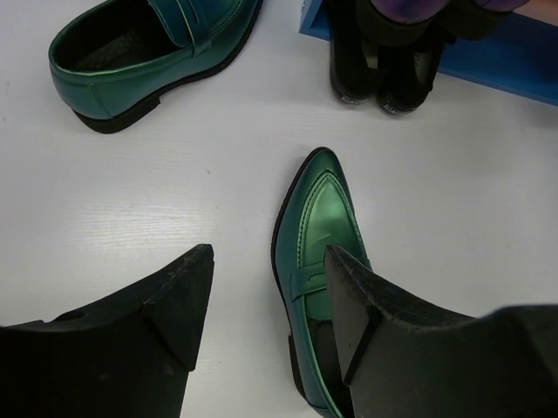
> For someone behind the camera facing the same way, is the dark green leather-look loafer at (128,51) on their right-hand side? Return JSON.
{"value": "no"}
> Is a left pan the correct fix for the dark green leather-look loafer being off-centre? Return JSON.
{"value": "yes"}
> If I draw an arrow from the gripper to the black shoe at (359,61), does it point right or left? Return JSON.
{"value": "right"}
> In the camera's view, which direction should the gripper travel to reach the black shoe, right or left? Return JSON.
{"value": "right"}
